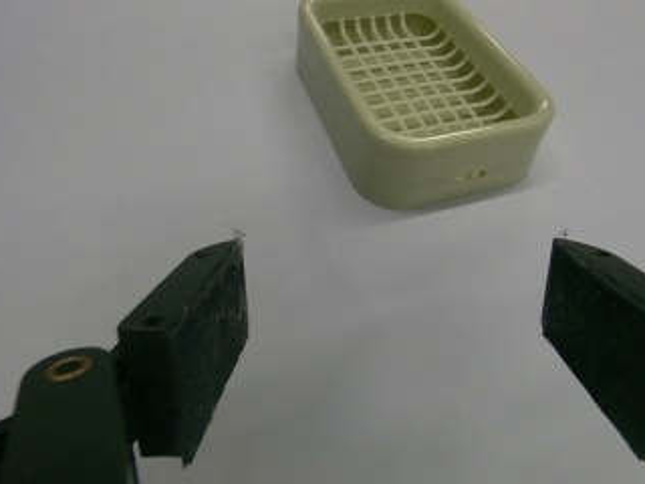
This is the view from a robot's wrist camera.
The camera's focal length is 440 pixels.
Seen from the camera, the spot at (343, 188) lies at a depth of 187 millimetres.
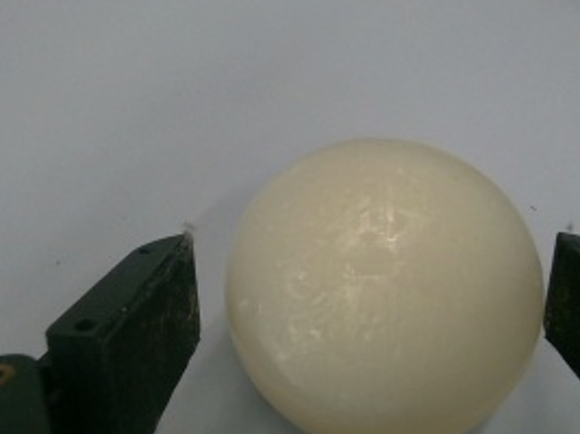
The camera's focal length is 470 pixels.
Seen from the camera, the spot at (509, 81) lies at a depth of 155 millimetres.
